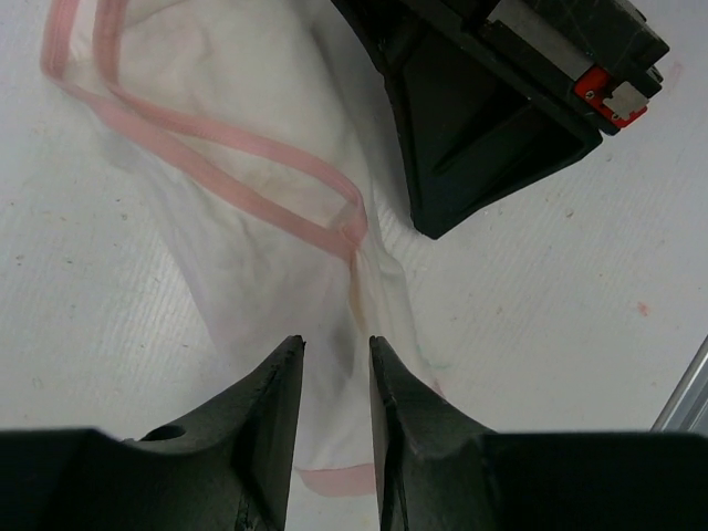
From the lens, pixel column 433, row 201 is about 17.0 cm away.
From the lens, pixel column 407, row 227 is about 19.5 cm away.
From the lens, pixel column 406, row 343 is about 20.4 cm away.
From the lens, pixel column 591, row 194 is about 20.8 cm away.
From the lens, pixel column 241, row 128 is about 17.4 cm away.
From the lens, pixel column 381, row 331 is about 19.9 cm away.
